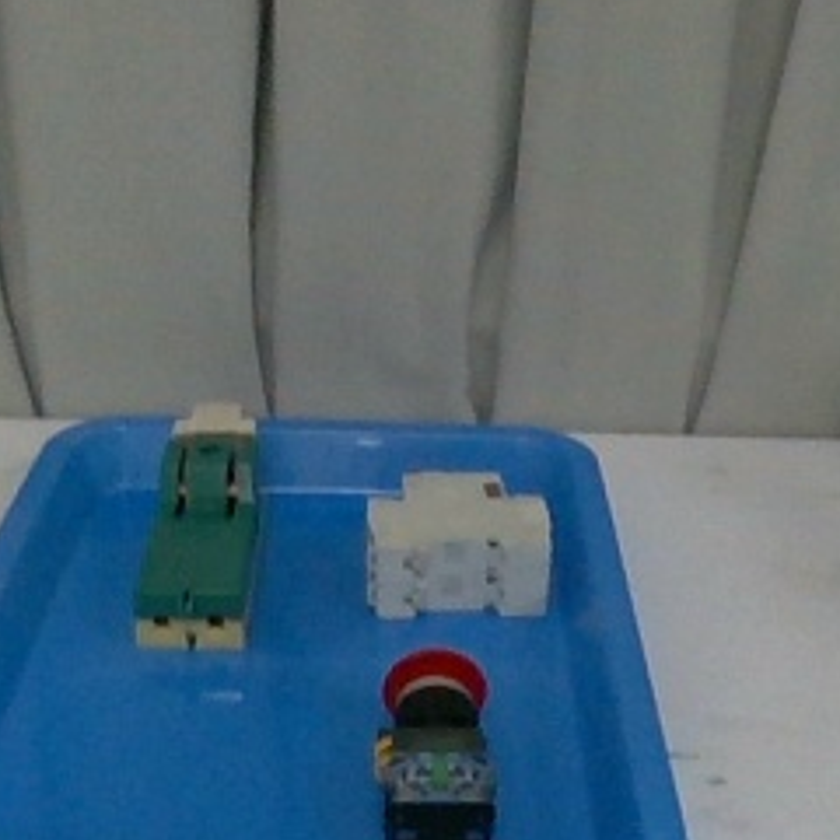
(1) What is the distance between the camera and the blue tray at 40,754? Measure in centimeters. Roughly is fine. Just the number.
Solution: 50
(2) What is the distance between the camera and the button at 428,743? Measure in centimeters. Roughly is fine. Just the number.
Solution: 46
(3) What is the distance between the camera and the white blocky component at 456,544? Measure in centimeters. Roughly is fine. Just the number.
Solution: 57
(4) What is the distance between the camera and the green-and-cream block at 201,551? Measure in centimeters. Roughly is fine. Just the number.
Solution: 57
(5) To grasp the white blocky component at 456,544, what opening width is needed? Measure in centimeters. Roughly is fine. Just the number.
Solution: 7
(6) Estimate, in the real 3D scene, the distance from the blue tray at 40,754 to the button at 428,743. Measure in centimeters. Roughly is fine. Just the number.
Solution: 14
